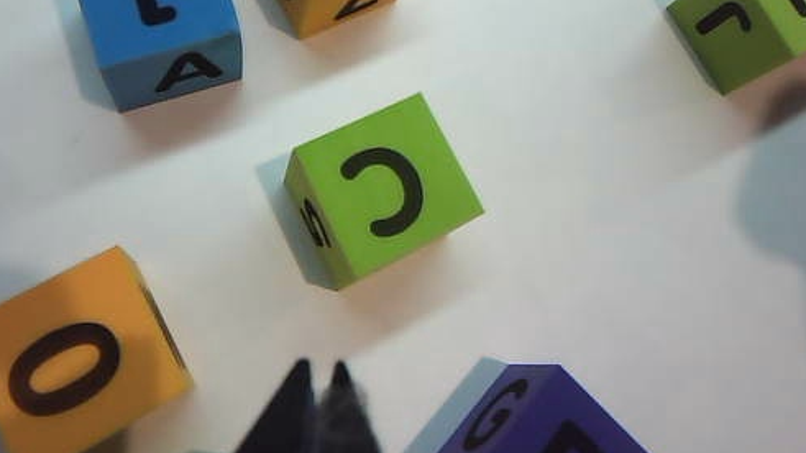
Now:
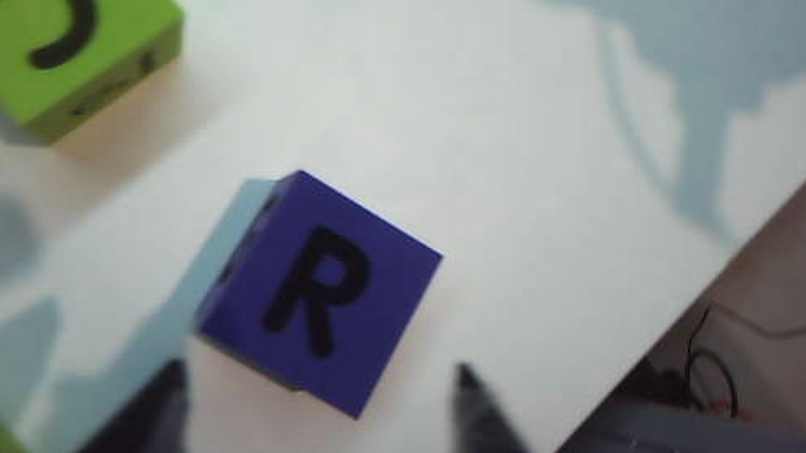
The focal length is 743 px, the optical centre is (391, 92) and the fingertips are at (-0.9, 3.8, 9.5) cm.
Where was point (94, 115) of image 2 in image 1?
[374, 273]
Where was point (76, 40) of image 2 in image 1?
[406, 218]
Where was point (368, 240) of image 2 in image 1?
[607, 443]
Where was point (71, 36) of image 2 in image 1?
[403, 215]
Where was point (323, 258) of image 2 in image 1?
[568, 450]
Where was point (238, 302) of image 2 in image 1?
out of view
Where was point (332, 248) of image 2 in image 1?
[576, 443]
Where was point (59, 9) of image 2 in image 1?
[398, 192]
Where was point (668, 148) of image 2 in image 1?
out of view
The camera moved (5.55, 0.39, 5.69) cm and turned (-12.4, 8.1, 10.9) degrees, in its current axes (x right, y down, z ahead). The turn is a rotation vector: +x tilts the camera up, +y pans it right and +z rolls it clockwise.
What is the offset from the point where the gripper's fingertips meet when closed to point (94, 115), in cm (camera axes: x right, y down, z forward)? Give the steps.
Match in image 1: (374, 273)
Lens distortion: small
Corrected for the turn = (374, 273) rotated by (12.4, -8.1, -10.9) degrees = (289, 120)
Shift in x = 289 − 94 = 195 px
Pixels from centre = 289 − 391 = -102 px
Depth = (focal length × move right − pixels from centre × move ahead) / shift = (743 × 5.55 − (-102) × 5.69) / 195 = (4123.65 − (-580.38)) / 195 = 4704.03 / 195 = 24.1 cm
Right of the camera = (x − centre x) × depth / focal length = (94 − 391) × 24.1 / 743 = -9.6 cm
Down from the camera = (y − centre y) × depth / focal length = (115 − 92) × 24.1 / 743 = 0.7 cm
From the fingertips = (right, down, depth) − fingertips = (-9.6, 0.7, 24.1) − (-0.9, 3.8, 9.5) = (-8.7, -3.1, 14.6) cm
Between the fingers? no
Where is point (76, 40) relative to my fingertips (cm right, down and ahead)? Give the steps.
Match in image 1: (406, 218)
Lens distortion: small
Corrected for the turn = (406, 218) rotated by (12.4, -8.1, -10.9) degrees = (309, 62)
Shift in x = 309 − 76 = 233 px
Pixels from centre = 309 − 391 = -82 px
Depth = (focal length × move right − pixels from centre × move ahead) / shift = (743 × 5.55 − (-82) × 5.69) / 233 = (4123.65 − (-466.58)) / 233 = 4590.23 / 233 = 19.7 cm
Right of the camera = (x − centre x) × depth / focal length = (76 − 391) × 19.7 / 743 = -8.4 cm
Down from the camera = (y − centre y) × depth / focal length = (40 − 92) × 19.7 / 743 = -1.4 cm
From the fingertips = (right, down, depth) − fingertips = (-8.4, -1.4, 19.7) − (-0.9, 3.8, 9.5) = (-7.5, -5.2, 10.2) cm
Between the fingers? no
